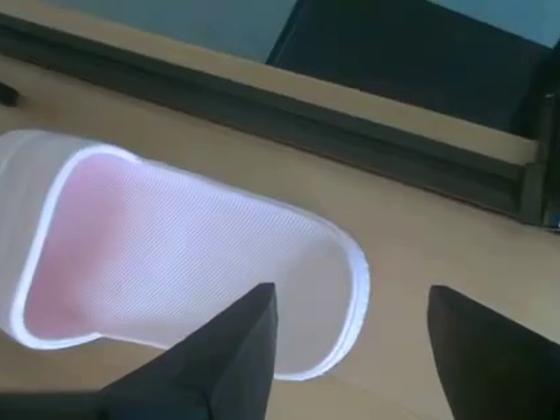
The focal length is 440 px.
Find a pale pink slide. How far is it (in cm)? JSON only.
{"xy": [145, 261], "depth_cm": 20.7}
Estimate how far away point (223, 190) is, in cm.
19.9
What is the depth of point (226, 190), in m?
0.199
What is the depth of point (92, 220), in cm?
20.7
